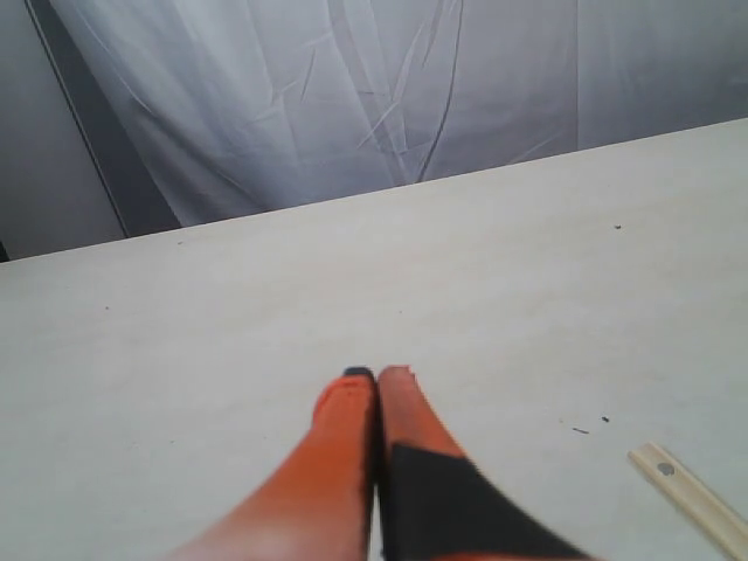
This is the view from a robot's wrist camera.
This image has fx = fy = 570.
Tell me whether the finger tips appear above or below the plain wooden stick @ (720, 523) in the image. Above.
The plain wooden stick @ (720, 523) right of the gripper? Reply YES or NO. YES
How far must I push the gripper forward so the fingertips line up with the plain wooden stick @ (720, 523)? Roughly 4.5 in.
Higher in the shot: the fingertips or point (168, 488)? The fingertips.
